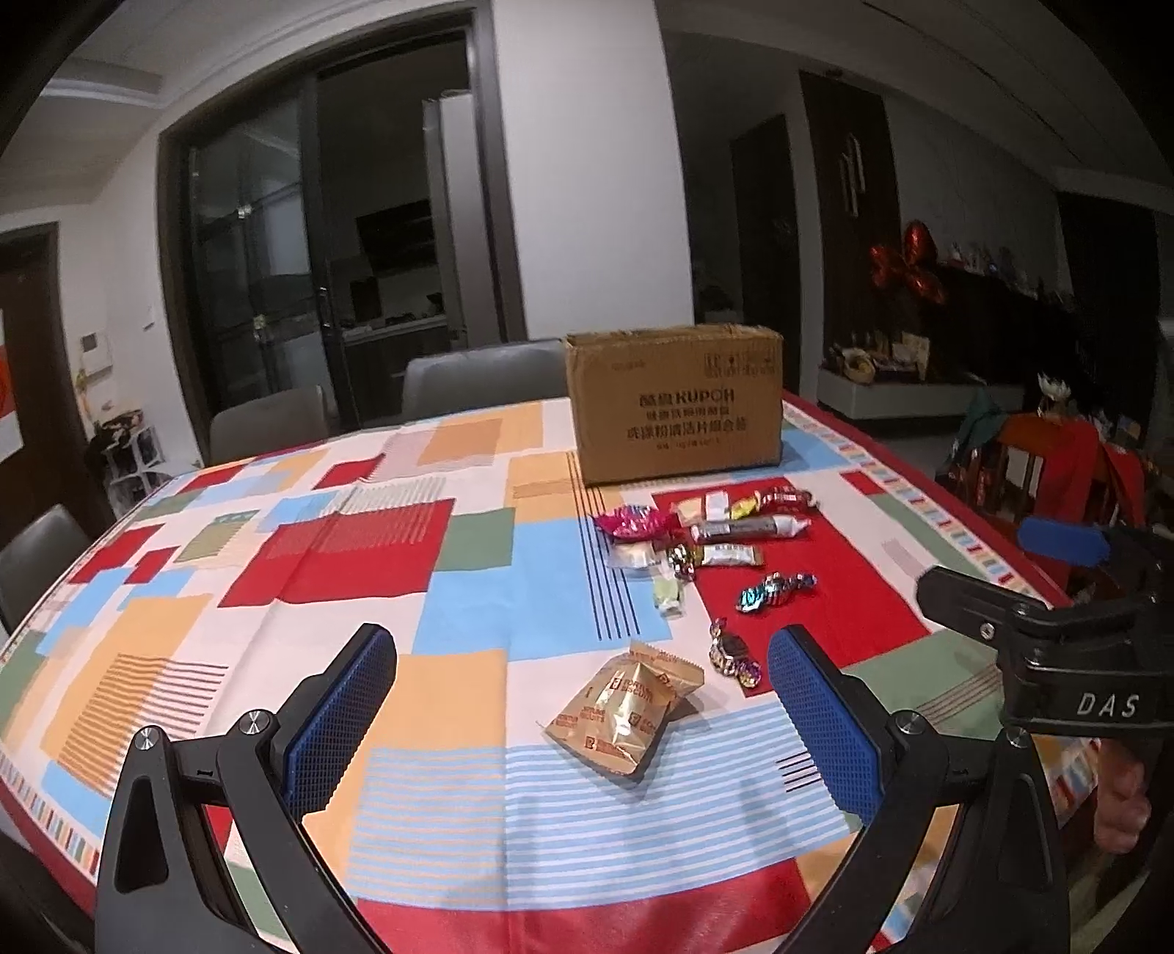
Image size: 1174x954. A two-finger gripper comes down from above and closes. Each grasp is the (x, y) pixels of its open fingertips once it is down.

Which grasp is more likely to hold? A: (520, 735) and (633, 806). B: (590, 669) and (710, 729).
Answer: B

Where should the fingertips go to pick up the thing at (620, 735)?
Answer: [[581, 678], [683, 741]]

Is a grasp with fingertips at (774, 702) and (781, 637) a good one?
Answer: No

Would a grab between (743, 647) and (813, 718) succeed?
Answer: No

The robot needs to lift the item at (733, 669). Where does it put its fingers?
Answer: [[726, 692], [738, 631]]

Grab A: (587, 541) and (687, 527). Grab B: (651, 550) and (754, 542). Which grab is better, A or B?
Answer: A

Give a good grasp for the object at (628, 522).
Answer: [[588, 546], [691, 536]]

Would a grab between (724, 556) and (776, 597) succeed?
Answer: No

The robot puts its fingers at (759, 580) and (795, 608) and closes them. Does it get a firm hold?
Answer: Yes

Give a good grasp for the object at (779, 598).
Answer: [[748, 575], [806, 614]]

